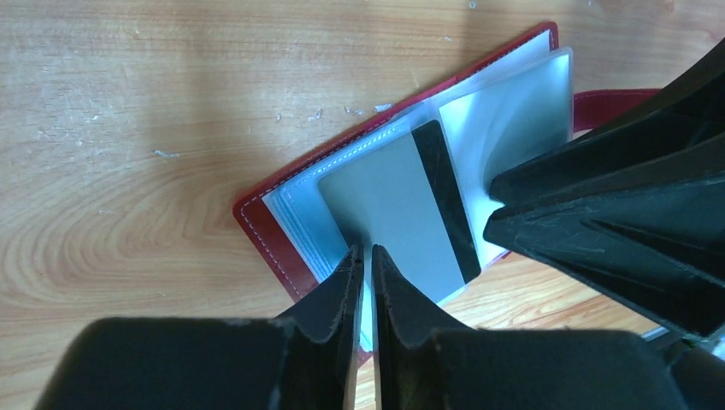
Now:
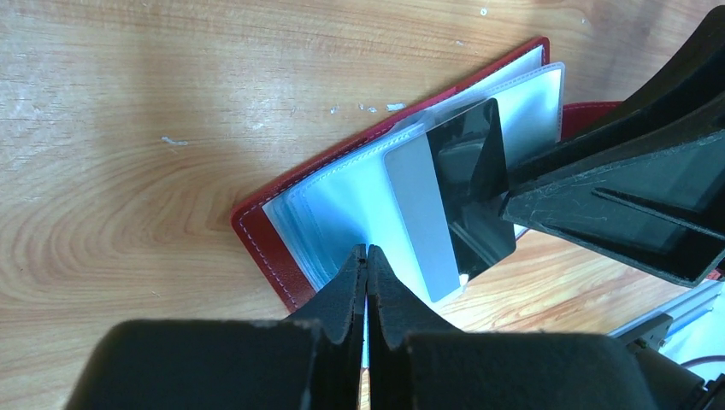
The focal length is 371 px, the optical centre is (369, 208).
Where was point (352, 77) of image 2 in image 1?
[336, 81]
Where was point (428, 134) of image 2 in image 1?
[413, 134]
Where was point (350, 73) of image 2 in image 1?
[334, 77]
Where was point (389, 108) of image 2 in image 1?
[377, 109]
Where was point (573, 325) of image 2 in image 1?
[605, 323]
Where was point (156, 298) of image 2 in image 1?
[161, 298]
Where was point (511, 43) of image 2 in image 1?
[507, 33]
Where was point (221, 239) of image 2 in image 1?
[219, 242]
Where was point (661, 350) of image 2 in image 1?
[719, 350]
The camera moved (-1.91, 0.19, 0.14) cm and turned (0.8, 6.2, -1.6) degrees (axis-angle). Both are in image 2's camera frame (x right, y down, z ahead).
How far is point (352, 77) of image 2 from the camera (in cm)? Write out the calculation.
Same point in image 1: (336, 81)
Lens distortion: small
With the camera's turn undone = (336, 81) rotated by (-0.8, -6.2, 1.6) degrees = (299, 83)
Shift in x = 299 - 352 = -53 px
Pixels from centre = 299 - 369 = -70 px
Depth = (focal length * move right - pixels from centre * move ahead) / shift = (371 * (-1.91) - (-70) * 0.14) / (-53) = (-708.61 - (-9.8)) / (-53) = -698.81 / (-53) = 13.2 cm
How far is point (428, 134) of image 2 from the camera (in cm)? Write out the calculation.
Same point in image 1: (413, 134)
Lens distortion: small
With the camera's turn undone = (413, 134) rotated by (-0.8, -6.2, 1.6) degrees = (375, 141)
Shift in x = 375 - 428 = -53 px
Pixels from centre = 375 - 369 = 6 px
Depth = (focal length * move right - pixels from centre * move ahead) / shift = (371 * (-1.91) - 6 * 0.14) / (-53) = (-708.61 - 0.84) / (-53) = -709.45 / (-53) = 13.4 cm
